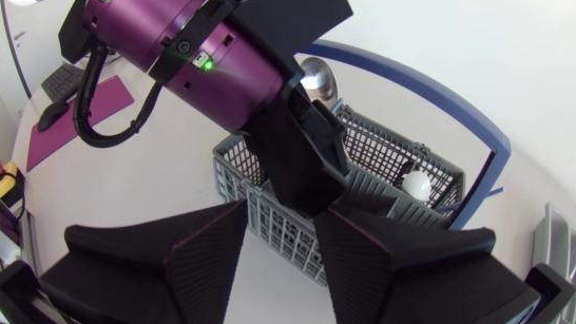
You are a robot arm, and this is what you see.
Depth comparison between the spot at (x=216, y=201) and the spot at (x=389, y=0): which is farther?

spot at (x=389, y=0)

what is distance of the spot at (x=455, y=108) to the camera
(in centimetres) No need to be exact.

11

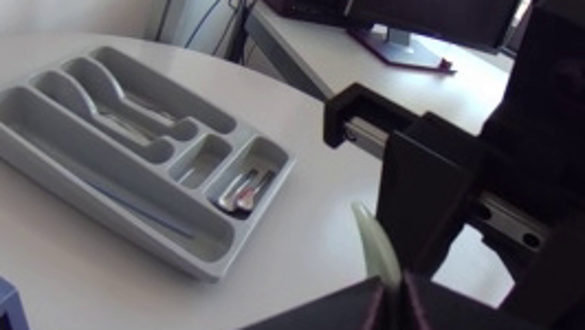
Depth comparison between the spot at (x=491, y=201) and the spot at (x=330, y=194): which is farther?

spot at (x=330, y=194)

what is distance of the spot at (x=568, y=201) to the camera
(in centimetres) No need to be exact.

15

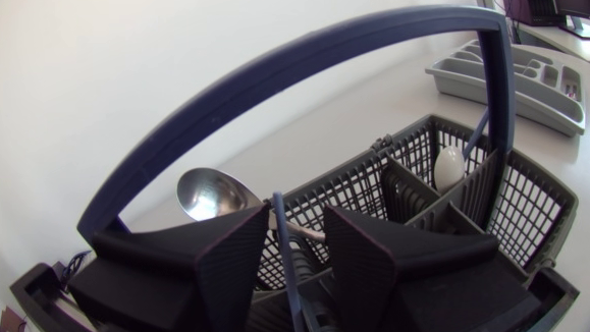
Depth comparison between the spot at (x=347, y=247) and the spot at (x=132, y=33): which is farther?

spot at (x=132, y=33)

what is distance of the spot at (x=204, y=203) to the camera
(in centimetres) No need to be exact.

14

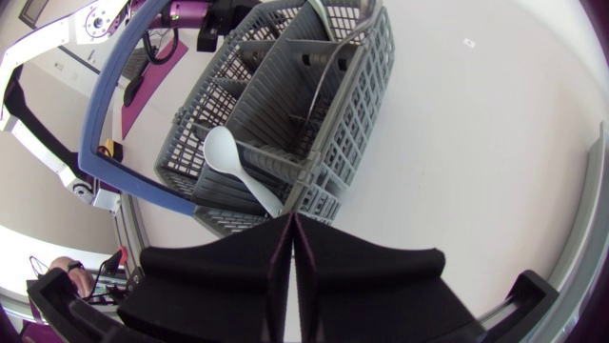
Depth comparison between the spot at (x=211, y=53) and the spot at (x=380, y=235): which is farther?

spot at (x=211, y=53)

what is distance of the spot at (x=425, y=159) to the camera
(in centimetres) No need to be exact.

20

